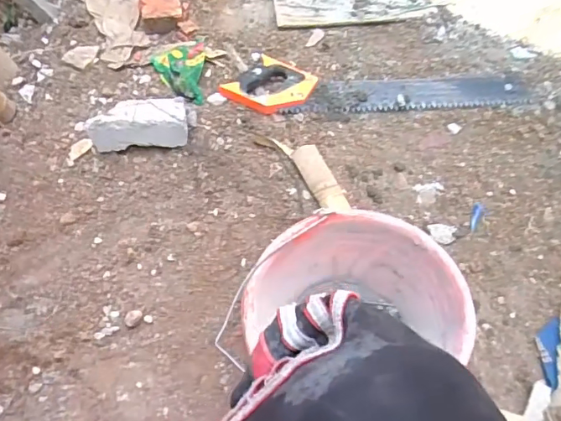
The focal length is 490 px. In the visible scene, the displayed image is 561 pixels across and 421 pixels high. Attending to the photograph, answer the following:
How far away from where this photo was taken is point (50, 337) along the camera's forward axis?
0.651 metres

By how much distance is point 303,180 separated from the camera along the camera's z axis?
0.766 metres

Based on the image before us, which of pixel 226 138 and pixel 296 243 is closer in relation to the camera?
pixel 296 243

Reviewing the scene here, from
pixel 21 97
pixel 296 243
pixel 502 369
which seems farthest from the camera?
pixel 21 97

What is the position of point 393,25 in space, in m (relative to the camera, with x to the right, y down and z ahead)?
(0.217, -0.355, 0.948)

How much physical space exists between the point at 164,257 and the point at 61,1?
57.2 cm

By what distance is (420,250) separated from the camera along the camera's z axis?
1.854ft

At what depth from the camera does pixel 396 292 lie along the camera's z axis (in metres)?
0.665

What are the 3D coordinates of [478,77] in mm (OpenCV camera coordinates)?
(355, -238, 885)

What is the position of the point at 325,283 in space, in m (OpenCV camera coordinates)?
(0.063, 0.103, 0.691)

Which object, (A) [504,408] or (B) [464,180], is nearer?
(A) [504,408]

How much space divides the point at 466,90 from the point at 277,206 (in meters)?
0.412

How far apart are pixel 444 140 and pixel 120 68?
0.575 meters

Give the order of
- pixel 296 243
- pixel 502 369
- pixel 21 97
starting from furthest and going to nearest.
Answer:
1. pixel 21 97
2. pixel 502 369
3. pixel 296 243

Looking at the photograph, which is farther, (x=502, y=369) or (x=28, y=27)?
(x=28, y=27)

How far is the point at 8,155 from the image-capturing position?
0.783 m

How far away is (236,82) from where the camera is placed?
842mm

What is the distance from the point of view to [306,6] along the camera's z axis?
0.960 meters

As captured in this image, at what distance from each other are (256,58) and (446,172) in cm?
38.8

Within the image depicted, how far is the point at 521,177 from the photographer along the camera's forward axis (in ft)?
2.620

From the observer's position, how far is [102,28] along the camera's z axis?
0.914m

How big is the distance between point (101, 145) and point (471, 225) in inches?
22.89

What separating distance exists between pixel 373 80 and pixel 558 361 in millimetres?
527
